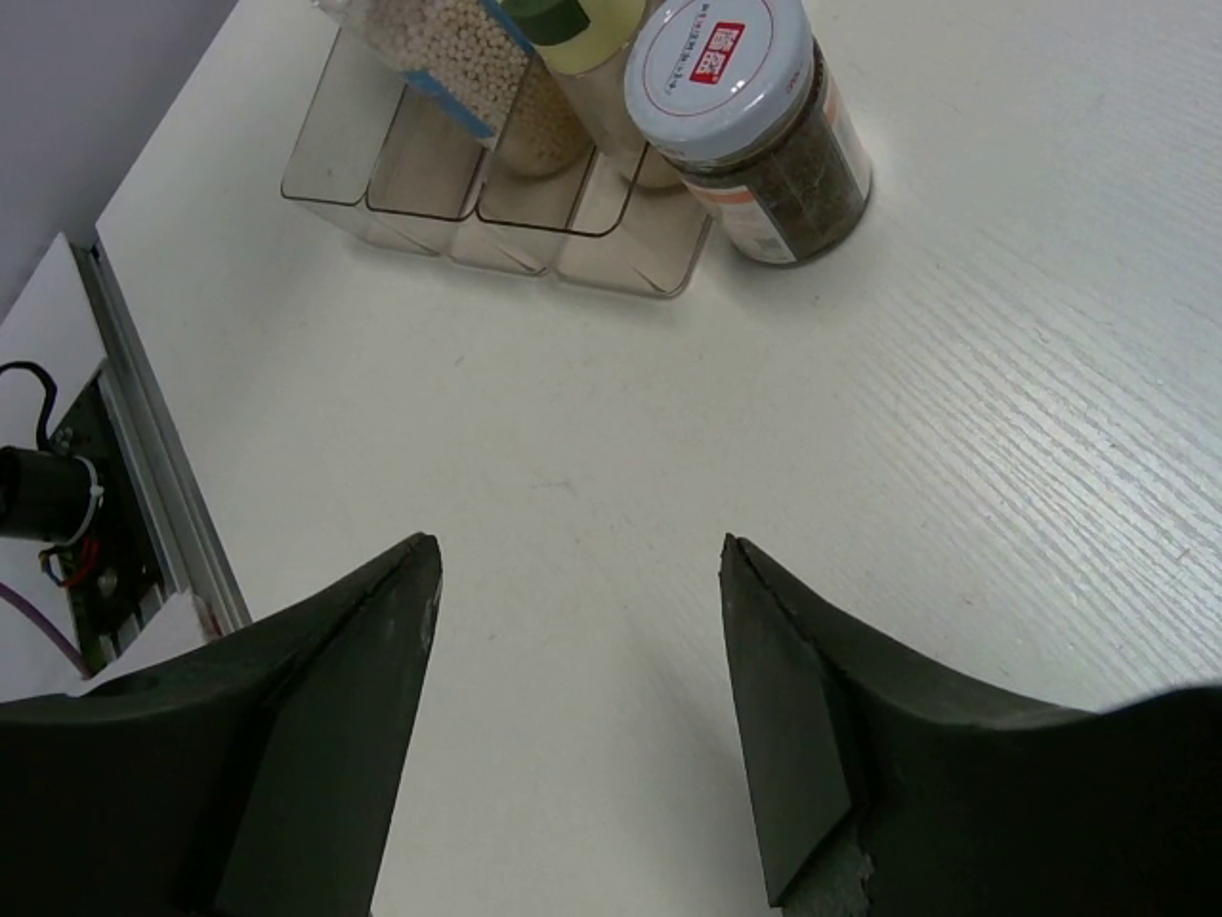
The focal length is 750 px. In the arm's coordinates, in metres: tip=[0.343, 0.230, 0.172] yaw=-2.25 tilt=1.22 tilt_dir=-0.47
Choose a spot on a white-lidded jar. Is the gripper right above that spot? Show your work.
White-lidded jar: at (732, 90)
Where the gripper would land: (799, 615)
Offset right in the picture ≈ 0.018 m (measured parallel to the ground, though from here the point appears left of the landing spot)
Offset up in the picture ≈ 0.147 m
Picture right, in the arm's axes = (cos(yaw), sin(yaw)) = (cos(-2.25), sin(-2.25)) = (-0.628, -0.778)
Picture up, in the arm's axes = (-sin(yaw), cos(yaw)) = (0.778, -0.628)
Move = offset right * picture right + offset up * picture up = 0.018 * (-0.628, -0.778) + 0.147 * (0.778, -0.628) = (0.103, -0.106) m
Goal = tip + move = (0.343, 0.230) + (0.103, -0.106) = (0.446, 0.124) m
Distance to move = sqrt(0.103^2 + (-0.106)^2) = 0.148 m
Lined up (within 0.02 m)? 0.148 >= 0.02, so no
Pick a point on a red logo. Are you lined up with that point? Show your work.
Red logo: at (715, 58)
Where the gripper would land: (799, 615)
Offset right in the picture ≈ 0.013 m (measured parallel to the ground, though from here the point appears left of the landing spot)
Offset up in the picture ≈ 0.161 m
Picture right, in the arm's axes = (cos(yaw), sin(yaw)) = (cos(-2.25), sin(-2.25)) = (-0.628, -0.778)
Picture up, in the arm's axes = (-sin(yaw), cos(yaw)) = (0.778, -0.628)
Move = offset right * picture right + offset up * picture up = 0.013 * (-0.628, -0.778) + 0.161 * (0.778, -0.628) = (0.117, -0.111) m
Goal = tip + move = (0.343, 0.230) + (0.117, -0.111) = (0.460, 0.119) m
Distance to move = sqrt(0.117^2 + (-0.111)^2) = 0.161 m
Lined up (within 0.02 m)? 0.161 >= 0.02, so no
